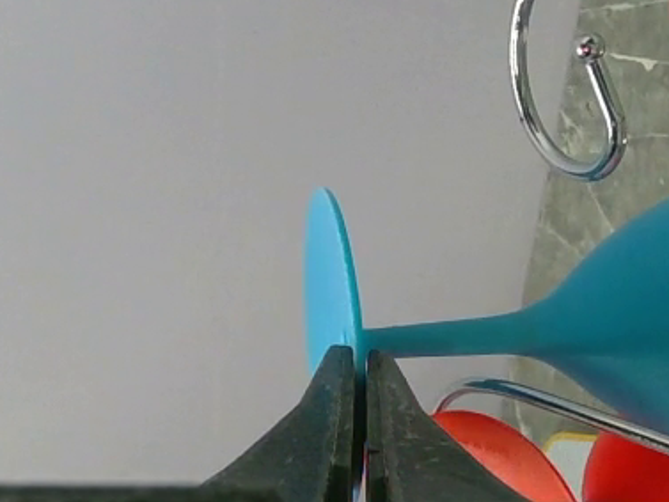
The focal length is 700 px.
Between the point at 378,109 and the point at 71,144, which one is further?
the point at 378,109

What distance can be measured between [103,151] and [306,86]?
0.154 metres

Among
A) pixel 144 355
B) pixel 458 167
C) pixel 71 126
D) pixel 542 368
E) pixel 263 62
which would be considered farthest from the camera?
pixel 542 368

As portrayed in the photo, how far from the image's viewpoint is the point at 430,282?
63.7cm

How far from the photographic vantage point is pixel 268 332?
0.591m

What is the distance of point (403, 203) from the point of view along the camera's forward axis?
1.961 ft

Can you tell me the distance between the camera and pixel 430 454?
0.286ft

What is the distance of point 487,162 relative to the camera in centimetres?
61.5

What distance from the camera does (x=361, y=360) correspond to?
13.0 centimetres

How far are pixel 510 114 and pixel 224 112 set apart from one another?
0.252 m

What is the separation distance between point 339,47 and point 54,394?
0.343 metres

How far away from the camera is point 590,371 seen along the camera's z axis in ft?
0.552

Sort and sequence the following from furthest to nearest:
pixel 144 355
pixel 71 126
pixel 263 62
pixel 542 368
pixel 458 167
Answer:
pixel 542 368, pixel 458 167, pixel 144 355, pixel 263 62, pixel 71 126

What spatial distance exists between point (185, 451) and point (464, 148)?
1.166ft

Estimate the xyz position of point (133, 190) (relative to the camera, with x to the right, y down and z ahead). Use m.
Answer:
(-0.144, -0.043, 0.510)

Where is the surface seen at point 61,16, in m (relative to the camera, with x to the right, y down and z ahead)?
(-0.174, -0.149, 0.455)

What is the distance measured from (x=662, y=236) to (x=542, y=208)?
0.496m

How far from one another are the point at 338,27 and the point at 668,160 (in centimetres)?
26.8

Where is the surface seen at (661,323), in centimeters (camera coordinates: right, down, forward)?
(7.6, 1.7, 15.7)

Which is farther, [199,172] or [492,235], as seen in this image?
[492,235]

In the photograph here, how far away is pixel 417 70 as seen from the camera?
1.838 feet

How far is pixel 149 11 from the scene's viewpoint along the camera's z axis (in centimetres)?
47.3

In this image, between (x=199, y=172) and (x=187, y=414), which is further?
(x=187, y=414)
